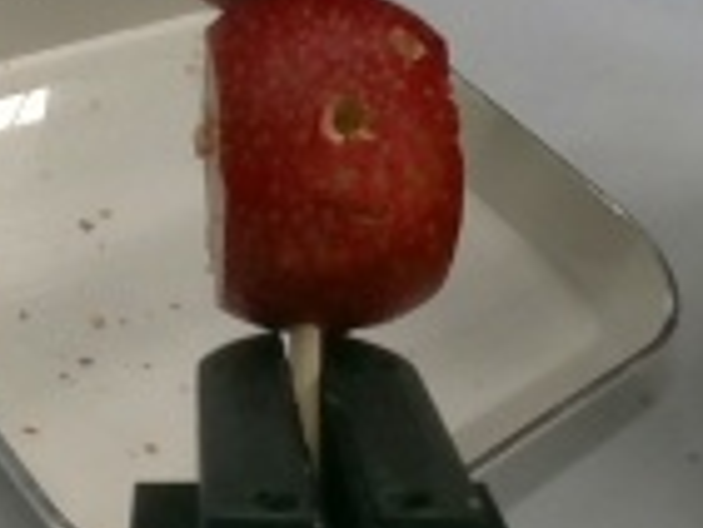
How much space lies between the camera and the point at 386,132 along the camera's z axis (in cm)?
7.9

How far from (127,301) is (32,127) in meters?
0.053

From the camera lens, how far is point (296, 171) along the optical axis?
0.079 m

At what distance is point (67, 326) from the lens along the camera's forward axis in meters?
0.195

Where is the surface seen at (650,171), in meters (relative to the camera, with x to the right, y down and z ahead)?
(0.076, -0.023, 0.302)

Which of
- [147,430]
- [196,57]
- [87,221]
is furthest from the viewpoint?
[196,57]

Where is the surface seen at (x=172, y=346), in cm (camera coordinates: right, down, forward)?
(-3.4, 1.5, 20.0)

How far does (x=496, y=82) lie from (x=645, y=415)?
114 mm

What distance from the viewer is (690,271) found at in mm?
276

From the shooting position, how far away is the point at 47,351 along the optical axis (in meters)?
0.189

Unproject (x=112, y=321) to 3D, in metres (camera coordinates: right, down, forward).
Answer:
(-0.045, 0.011, 0.199)

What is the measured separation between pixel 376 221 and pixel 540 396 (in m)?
0.151

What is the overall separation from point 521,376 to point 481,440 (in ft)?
0.071

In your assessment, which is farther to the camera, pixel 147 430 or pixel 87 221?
pixel 87 221

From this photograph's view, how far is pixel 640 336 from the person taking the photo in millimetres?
232

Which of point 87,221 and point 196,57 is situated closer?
point 87,221

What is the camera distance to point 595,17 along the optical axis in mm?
356

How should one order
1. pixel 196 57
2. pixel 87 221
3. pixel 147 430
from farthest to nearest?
pixel 196 57, pixel 87 221, pixel 147 430

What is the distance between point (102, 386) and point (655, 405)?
11.8cm

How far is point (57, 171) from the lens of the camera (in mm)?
223

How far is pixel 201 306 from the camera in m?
0.210

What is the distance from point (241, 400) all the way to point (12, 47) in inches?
7.11
